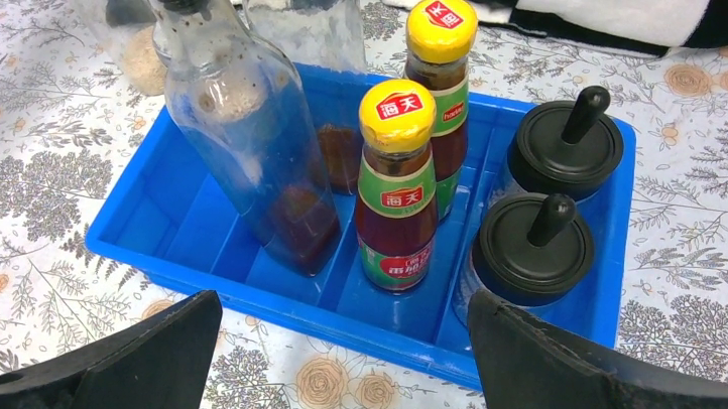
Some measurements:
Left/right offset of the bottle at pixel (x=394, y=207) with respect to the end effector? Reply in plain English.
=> To be in line with the bottle at pixel (x=394, y=207), the fingertips should slide 1.1 inches to the right.
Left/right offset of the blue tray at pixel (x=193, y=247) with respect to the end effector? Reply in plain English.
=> To be in line with the blue tray at pixel (x=193, y=247), the fingertips should slide 5.3 inches to the left.
